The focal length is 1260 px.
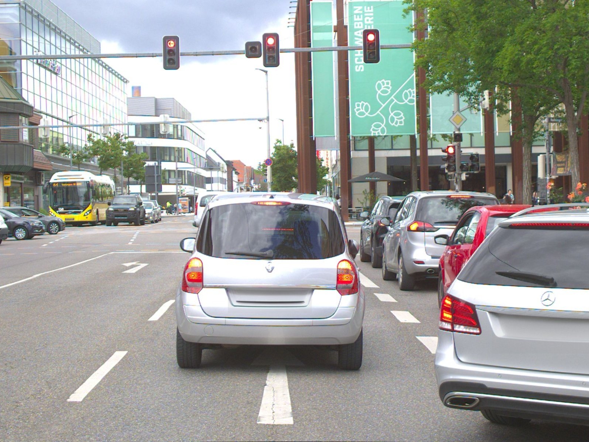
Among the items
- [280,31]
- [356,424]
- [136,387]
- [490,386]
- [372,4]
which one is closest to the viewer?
[490,386]

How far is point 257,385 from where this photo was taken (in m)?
10.3

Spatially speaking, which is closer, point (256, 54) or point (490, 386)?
point (490, 386)

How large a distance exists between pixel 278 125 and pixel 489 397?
205 ft

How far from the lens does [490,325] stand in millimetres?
7336

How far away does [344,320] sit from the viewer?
35.1 feet

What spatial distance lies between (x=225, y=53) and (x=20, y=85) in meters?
41.6

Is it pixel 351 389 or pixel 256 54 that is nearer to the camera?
pixel 351 389

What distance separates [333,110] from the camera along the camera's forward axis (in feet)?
226

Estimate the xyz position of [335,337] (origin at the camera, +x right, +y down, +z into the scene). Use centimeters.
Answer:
(34, 98, 1072)

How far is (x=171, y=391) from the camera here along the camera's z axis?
33.4 ft

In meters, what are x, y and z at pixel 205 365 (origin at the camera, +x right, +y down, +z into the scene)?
(-0.78, 1.25, 11.02)

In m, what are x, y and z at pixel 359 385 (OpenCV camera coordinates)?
(0.54, 1.36, 10.54)

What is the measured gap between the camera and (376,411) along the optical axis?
920cm

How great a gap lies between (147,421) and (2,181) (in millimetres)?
71312

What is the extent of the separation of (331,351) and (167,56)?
28.4m

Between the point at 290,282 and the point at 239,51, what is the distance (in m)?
28.7

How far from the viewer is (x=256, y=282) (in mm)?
10705

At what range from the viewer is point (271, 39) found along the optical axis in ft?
126

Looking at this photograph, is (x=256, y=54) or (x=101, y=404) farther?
(x=256, y=54)

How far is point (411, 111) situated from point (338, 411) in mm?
60410

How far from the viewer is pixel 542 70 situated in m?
29.5

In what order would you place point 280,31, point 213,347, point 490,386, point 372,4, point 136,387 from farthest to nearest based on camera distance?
point 372,4
point 280,31
point 213,347
point 136,387
point 490,386
